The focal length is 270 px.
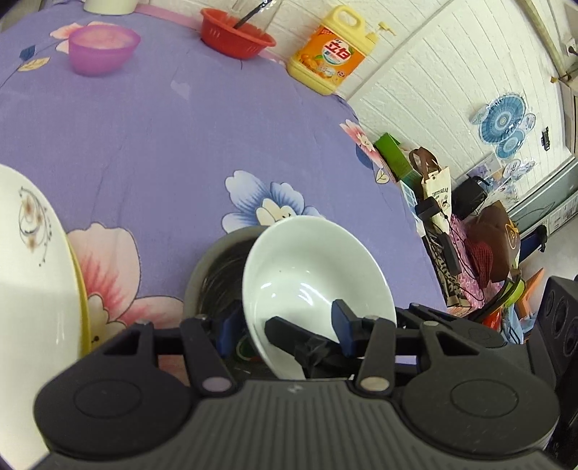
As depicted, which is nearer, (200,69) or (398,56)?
(200,69)

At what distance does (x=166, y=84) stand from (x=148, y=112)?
3.06 inches

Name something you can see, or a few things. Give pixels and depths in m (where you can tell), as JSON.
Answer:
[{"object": "pink bowl", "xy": [103, 47]}, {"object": "grey metal bowl", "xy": [216, 263]}, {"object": "yellow plate", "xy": [83, 306]}, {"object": "plain white bowl", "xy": [318, 267], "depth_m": 0.184}]

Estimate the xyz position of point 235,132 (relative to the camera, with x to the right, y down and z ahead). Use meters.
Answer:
(-0.077, -0.132, 0.304)

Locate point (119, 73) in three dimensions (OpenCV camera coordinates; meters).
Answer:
(-0.223, -0.209, 0.231)

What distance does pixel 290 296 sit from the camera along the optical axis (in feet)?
0.564

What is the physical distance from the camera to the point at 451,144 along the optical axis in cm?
100.2

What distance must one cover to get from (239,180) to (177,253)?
0.363 ft

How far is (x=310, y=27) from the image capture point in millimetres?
543

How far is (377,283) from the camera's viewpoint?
0.582 ft

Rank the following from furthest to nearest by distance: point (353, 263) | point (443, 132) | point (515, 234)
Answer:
point (515, 234), point (443, 132), point (353, 263)

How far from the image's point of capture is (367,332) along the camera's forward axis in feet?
0.365

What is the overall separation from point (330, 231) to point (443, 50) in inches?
34.26

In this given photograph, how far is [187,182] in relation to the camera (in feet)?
0.726

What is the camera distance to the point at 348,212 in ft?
1.187

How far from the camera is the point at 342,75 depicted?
0.580 metres

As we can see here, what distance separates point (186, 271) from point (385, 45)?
2.636 ft

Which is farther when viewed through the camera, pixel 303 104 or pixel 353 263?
pixel 303 104
